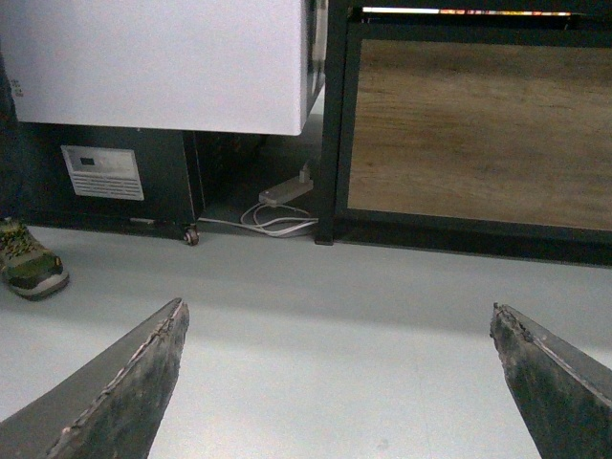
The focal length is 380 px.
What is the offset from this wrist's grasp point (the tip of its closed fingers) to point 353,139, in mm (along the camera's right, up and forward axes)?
(107, 251, 828)

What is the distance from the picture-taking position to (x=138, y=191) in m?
1.07

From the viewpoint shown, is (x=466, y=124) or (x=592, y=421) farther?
(x=466, y=124)

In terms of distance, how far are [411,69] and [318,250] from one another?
0.49 metres

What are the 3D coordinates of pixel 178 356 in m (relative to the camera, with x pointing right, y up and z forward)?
(-0.032, -0.031, 0.094)

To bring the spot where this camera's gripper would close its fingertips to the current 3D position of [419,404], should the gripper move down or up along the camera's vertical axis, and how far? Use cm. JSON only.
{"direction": "down", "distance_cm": 28.2}

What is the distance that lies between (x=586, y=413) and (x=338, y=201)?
0.96 meters

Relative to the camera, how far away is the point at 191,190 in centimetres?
105.3

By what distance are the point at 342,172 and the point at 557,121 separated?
0.50 meters

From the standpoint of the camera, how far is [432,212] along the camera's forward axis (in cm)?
100.5

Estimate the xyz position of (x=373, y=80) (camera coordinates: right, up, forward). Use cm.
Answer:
(15.3, 34.5, 85.8)

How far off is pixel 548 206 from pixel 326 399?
73.5cm

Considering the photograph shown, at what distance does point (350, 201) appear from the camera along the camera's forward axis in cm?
101.9

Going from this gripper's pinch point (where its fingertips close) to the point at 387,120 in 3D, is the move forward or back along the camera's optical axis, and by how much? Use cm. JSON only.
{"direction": "forward", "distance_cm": 79.6}

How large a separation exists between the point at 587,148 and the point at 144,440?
3.520 feet

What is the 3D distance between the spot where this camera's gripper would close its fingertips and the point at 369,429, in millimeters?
621

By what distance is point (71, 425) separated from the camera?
5.9cm

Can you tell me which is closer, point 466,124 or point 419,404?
point 419,404

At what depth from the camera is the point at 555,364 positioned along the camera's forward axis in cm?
7.7

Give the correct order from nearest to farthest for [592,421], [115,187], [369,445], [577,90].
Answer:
[592,421] → [369,445] → [577,90] → [115,187]

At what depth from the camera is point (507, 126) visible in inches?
34.19

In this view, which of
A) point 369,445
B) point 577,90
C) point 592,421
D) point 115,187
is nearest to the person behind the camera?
point 592,421

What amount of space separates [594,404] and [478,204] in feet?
3.26

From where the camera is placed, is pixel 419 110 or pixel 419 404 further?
pixel 419 110

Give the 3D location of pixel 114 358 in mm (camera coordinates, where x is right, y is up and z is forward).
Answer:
(-37, -24, 74)

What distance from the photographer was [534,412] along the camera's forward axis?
0.08m

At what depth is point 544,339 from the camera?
0.270ft
